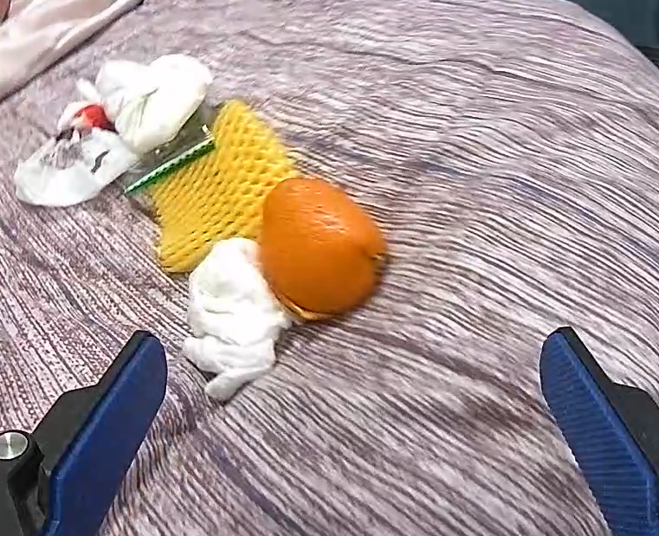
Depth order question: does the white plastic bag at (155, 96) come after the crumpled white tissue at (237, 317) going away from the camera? yes
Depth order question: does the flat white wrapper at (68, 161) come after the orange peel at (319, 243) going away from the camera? yes
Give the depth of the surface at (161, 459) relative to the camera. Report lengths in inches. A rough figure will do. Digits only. 7
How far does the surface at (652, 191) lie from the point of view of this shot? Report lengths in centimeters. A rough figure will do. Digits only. 20
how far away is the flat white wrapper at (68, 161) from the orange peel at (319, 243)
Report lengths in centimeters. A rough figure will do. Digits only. 20
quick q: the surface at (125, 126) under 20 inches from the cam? yes
